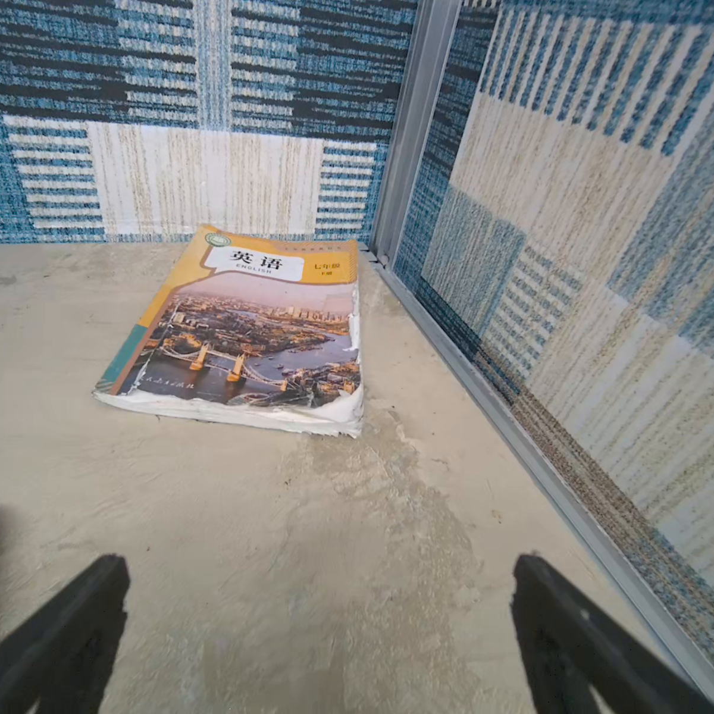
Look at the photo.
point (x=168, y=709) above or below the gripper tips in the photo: Below.
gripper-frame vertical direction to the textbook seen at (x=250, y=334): Down.
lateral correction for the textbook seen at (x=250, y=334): Left.
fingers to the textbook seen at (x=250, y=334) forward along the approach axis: 25 centimetres.
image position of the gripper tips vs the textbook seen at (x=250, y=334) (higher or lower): Lower.
